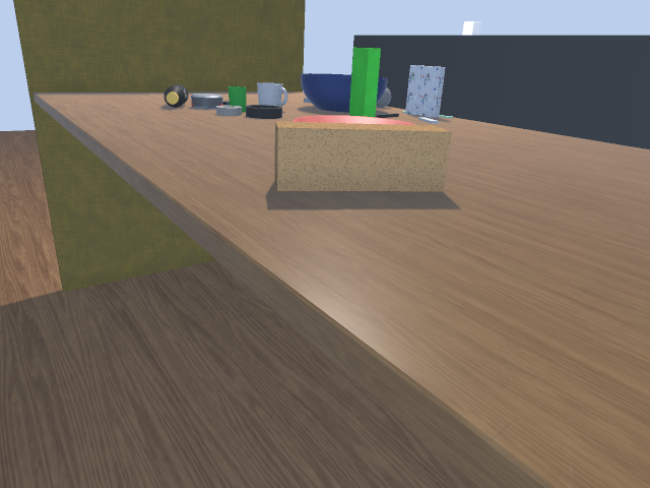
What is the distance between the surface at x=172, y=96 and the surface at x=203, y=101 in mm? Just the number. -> 82
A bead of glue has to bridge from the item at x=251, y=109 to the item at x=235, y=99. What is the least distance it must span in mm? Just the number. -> 44
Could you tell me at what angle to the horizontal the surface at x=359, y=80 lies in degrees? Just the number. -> 90
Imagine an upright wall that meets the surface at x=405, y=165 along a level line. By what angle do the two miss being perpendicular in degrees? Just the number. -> 90
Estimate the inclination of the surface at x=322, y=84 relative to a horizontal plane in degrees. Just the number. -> 82
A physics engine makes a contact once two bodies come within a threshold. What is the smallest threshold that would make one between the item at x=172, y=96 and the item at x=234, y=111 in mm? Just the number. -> 124
